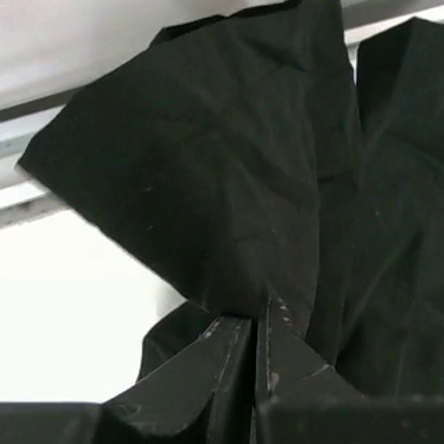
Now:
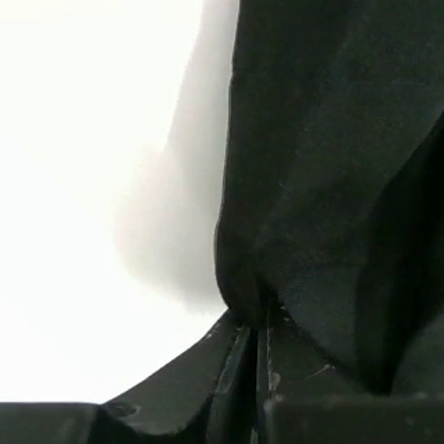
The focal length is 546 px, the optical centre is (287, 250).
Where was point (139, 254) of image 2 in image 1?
[144, 326]
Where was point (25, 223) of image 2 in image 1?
[91, 308]
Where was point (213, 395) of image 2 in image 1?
on the gripper
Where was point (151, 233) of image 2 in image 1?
[150, 315]
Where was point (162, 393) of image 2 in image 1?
on the gripper
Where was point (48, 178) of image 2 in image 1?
[103, 286]
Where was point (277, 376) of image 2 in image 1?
on the gripper
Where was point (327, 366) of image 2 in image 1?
on the gripper
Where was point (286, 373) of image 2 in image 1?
on the gripper
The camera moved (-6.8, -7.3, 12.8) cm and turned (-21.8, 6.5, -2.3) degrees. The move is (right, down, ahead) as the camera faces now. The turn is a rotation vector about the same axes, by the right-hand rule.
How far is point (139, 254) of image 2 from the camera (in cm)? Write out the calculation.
Same point in image 1: (144, 326)
Lens distortion: small
Corrected for the turn = (144, 326) rotated by (21.8, -6.5, 2.3) degrees = (72, 106)
Parallax in y = 106 - 254 = -148 px
Pixels from centre = 106 - 250 = -144 px
Depth = (focal length · move down - pixels from centre · move ahead) / parallax = (546 · (-7.3) - (-144) · 12.8) / (-148) = (-3985.8 - (-1843.2)) / (-148) = -2142.6 / (-148) = 14.5 cm
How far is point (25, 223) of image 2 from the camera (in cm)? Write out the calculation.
Same point in image 1: (91, 308)
Lens distortion: small
Corrected for the turn = (91, 308) rotated by (21.8, -6.5, 2.3) degrees = (10, 83)
Parallax in y = 83 - 223 = -140 px
Pixels from centre = 83 - 250 = -167 px
Depth = (focal length · move down - pixels from centre · move ahead) / parallax = (546 · (-7.3) - (-167) · 12.8) / (-140) = (-3985.8 - (-2137.6)) / (-140) = -1848.2 / (-140) = 13.2 cm
